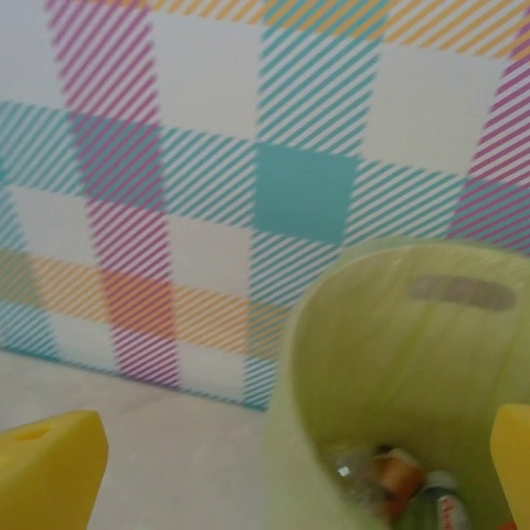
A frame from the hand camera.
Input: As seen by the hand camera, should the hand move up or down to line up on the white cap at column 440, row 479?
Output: down
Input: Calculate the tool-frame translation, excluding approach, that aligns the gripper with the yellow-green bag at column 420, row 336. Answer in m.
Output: right: 0.11 / down: 0.15
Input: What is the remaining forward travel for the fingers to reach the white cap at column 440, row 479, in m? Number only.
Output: 0.23
